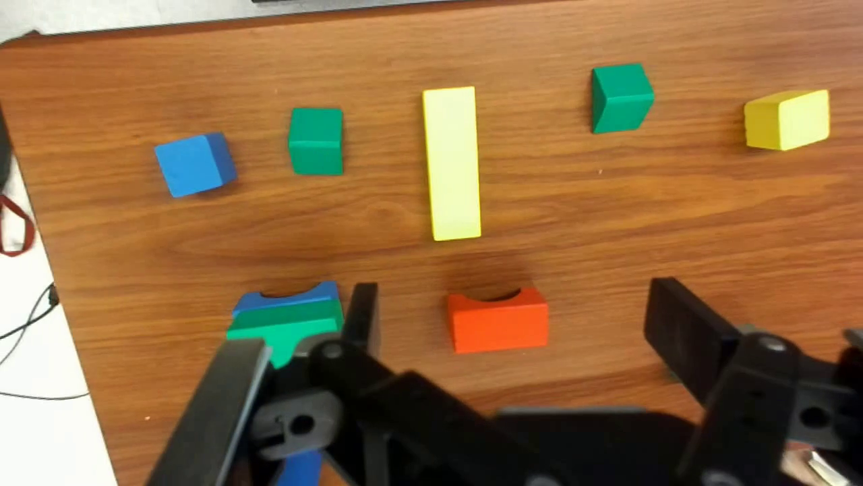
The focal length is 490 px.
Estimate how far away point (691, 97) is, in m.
0.31
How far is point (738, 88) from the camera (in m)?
0.32
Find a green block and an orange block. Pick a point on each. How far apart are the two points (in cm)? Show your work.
Green block: pixel (621, 83), depth ≈ 29.5 cm
Orange block: pixel (501, 325), depth ≈ 32.0 cm
Offset in the image plane ≈ 16.3 cm
Depth offset = 32.0 - 29.5 = 2.5 cm
Total distance = √(offset in the image plane² + depth offset²) = √(16.3² + 2.5²) = 16.5 cm
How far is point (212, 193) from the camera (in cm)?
30.9
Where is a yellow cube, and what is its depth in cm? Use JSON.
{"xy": [786, 115], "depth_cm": 28.6}
